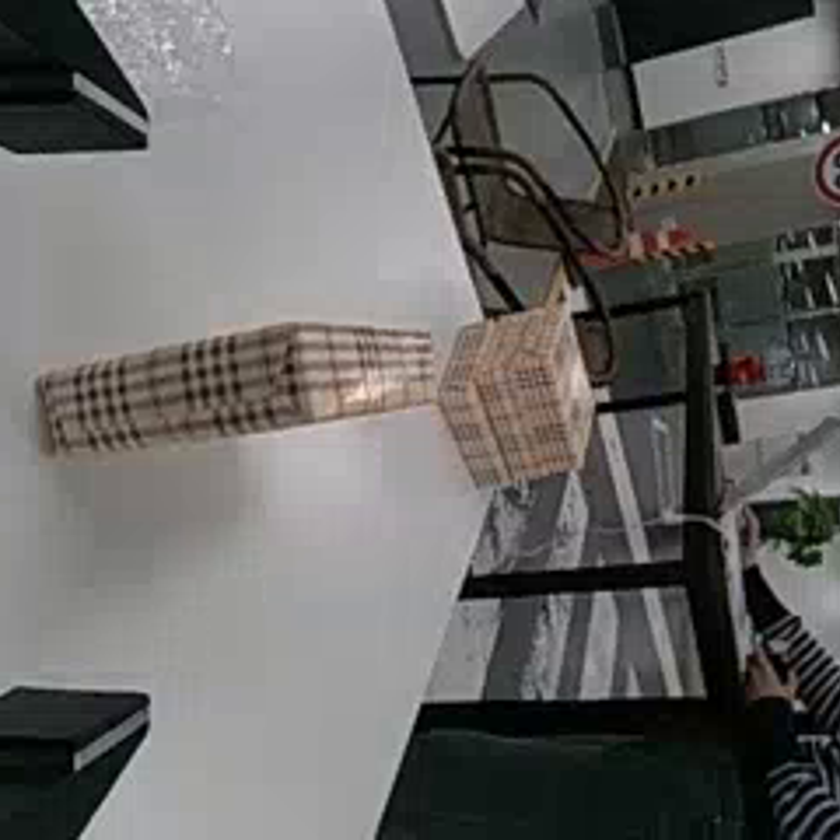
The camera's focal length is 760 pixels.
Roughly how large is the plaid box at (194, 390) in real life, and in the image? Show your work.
True span: about 13.9 cm
Edges: (44, 415), (431, 353)
Apparent span = sqrt((431 - 44)^2 + (415 - 353)^2) = 392 px
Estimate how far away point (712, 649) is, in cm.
111.0
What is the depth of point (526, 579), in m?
1.251
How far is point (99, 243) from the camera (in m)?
0.293
